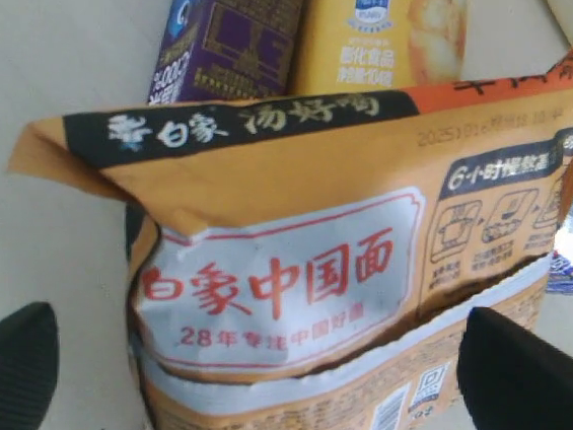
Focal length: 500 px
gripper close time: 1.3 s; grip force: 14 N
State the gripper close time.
The gripper close time is 1.3 s.

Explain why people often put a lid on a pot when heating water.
A lid traps heat and steam, so the water boils sooner and uses less energy.

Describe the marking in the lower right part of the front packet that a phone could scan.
There is a square black-and-white QR code there, with a striped barcode beside it.

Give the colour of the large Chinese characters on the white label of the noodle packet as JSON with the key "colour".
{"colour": "red"}

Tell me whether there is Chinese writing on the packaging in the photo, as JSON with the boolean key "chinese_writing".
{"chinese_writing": true}

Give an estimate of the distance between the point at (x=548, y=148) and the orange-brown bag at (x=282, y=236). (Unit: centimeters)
8.0

